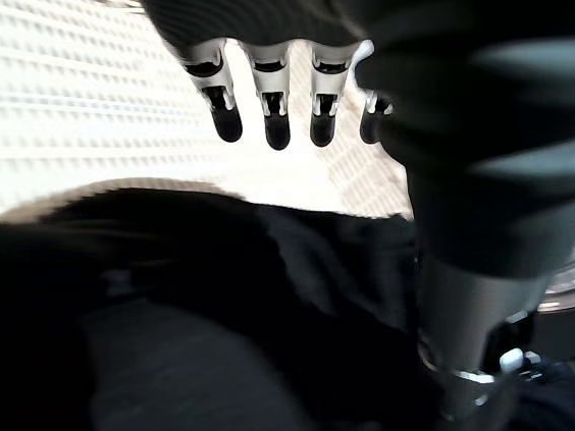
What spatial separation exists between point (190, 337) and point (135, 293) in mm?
30

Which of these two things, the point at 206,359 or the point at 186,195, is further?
the point at 186,195

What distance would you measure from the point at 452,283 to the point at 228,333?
9.0 centimetres

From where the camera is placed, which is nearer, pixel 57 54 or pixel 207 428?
pixel 207 428

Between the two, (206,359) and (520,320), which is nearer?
(520,320)

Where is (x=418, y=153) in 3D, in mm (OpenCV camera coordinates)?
(27, -13, 67)

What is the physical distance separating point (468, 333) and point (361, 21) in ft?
0.28

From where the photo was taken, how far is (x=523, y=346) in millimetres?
92

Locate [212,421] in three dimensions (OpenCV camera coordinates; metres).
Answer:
(-0.026, 0.072, 0.108)

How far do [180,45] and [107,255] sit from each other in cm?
9.3

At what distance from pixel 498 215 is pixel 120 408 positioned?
123 millimetres

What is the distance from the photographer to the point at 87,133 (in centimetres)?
21.4

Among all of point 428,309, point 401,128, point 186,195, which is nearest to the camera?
point 401,128

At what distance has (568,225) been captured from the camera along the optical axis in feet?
0.21

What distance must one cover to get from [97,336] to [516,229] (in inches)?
5.30

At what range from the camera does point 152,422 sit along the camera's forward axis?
4.04 inches

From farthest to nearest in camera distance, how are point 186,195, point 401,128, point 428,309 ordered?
point 186,195 → point 428,309 → point 401,128

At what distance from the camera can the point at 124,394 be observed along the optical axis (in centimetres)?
10.6

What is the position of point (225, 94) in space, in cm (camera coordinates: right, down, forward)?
(-2.8, -5.5, 14.8)

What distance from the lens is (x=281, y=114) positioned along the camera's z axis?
162 mm

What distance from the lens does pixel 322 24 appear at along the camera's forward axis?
0.08 metres

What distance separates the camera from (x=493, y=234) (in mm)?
68

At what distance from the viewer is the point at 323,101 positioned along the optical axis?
0.524 ft
